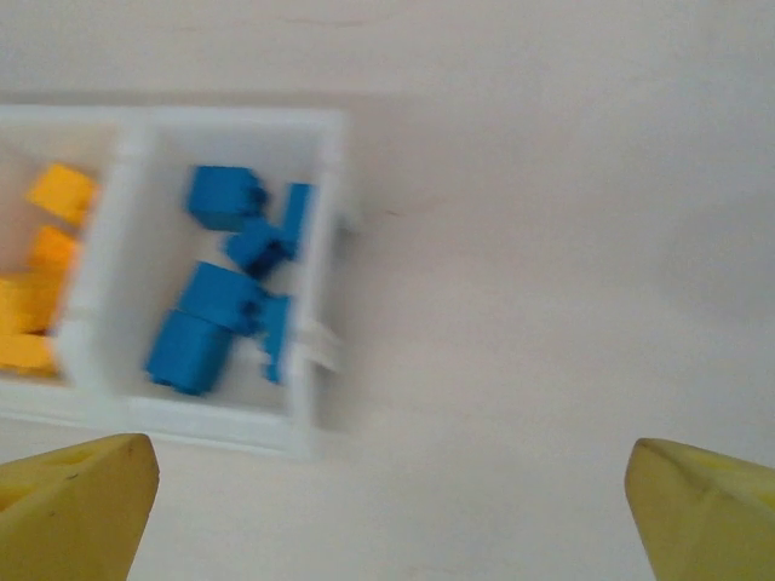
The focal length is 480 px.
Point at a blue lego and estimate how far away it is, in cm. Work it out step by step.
Position in the image: (187, 360)
Edge pixels: (175, 389), (202, 320)
Size in pixels = √((202 - 175)² + (389 - 320)²) = 74 px
True size ≈ 4.1 cm
Depth = focal length × true size / size in pixels = 480 × 4.1 / 74 = 26.6 cm
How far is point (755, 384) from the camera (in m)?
0.257
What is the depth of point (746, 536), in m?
0.065
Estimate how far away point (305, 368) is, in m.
0.215
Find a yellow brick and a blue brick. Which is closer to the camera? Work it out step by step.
Yellow brick: at (63, 190), depth ≈ 31.3 cm
Blue brick: at (224, 297), depth ≈ 27.5 cm
Comparison: 27.5 < 31.3
Closer to the camera: blue brick
